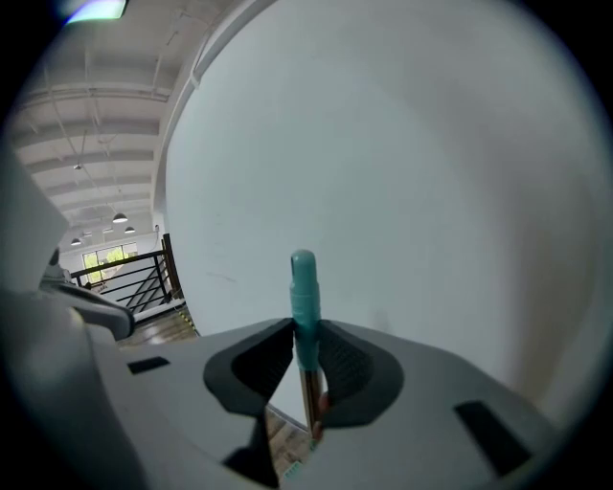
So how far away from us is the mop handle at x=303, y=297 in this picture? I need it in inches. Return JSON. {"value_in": 4.1}
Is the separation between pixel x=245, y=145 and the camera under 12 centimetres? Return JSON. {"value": false}
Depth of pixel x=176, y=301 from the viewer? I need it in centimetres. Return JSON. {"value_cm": 201.3}
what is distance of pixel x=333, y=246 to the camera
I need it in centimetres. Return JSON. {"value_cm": 21.0}
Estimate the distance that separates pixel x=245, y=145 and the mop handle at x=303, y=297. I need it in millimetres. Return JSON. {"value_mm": 352}
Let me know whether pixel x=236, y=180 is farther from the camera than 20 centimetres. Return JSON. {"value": true}
